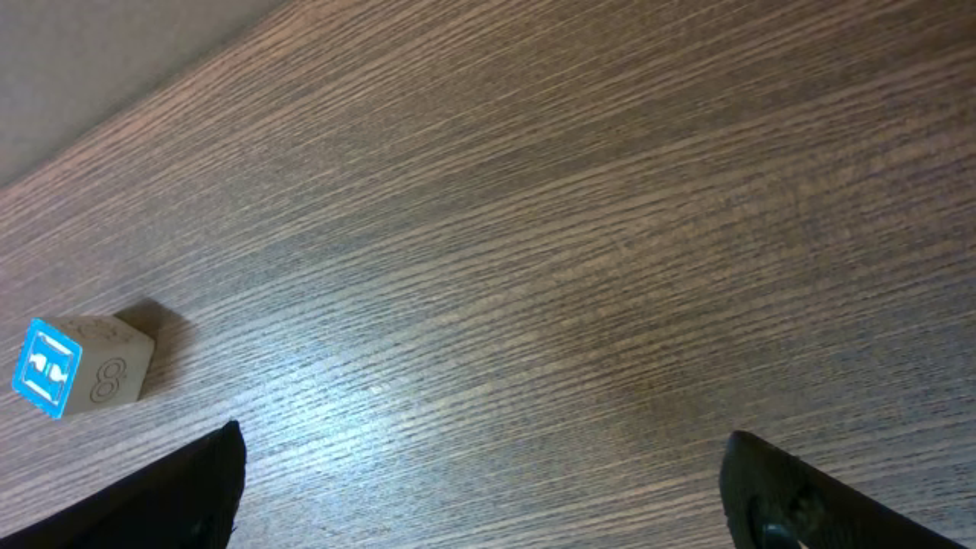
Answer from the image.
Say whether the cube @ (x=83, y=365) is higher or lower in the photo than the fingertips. Higher.
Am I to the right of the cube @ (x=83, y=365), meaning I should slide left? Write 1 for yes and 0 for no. 1
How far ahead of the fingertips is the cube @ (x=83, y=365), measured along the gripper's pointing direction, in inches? 3 inches.
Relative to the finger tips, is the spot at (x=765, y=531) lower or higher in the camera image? Lower.
